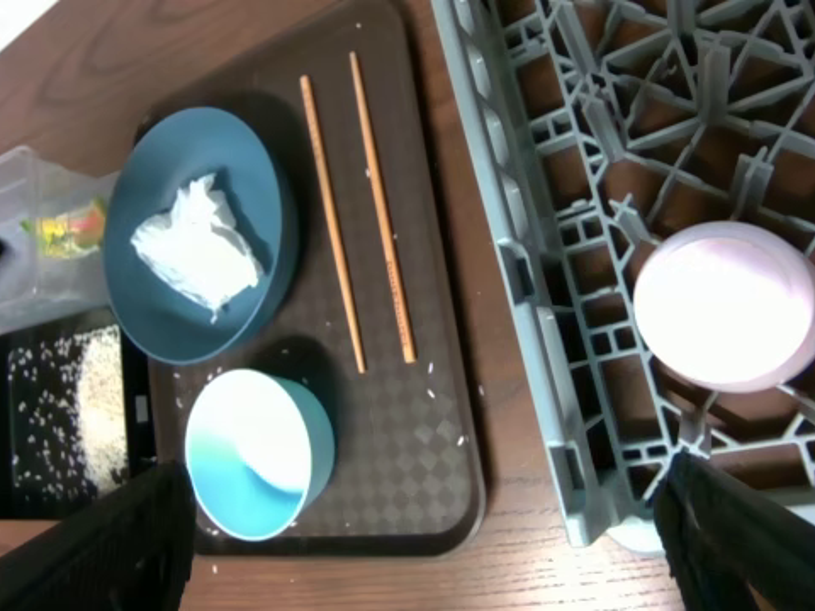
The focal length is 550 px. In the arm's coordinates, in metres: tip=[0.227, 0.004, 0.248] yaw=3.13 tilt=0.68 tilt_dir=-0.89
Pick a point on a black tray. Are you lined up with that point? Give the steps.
Black tray: at (398, 508)
Spot straight below the gripper: (618, 393)
Error right in the picture ≈ -0.148 m
Error up in the picture ≈ -0.087 m
Picture right, in the arm's axes = (cos(yaw), sin(yaw)) = (cos(3.13), sin(3.13)) = (-1.000, 0.012)
Picture up, in the arm's axes = (-sin(yaw), cos(yaw)) = (-0.012, -1.000)
Move = error right × picture right + error up × picture up = -0.148 × (-1.000, 0.012) + (-0.087) × (-0.012, -1.000) = (0.149, 0.085) m
Goal = tip + move = (0.227, 0.004) + (0.149, 0.085) = (0.376, 0.089) m
Distance to move = √(0.149² + 0.085²) = 0.172 m
Lined up (within 0.02 m)? 0.172 ≥ 0.02, so no
